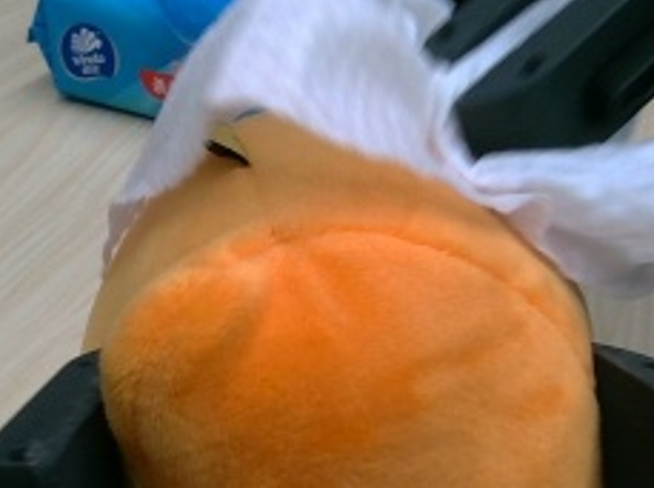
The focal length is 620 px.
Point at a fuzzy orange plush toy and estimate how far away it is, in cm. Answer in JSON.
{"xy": [341, 335], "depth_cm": 6.7}
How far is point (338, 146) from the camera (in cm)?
8.8
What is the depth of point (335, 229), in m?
0.068
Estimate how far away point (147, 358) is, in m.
0.068
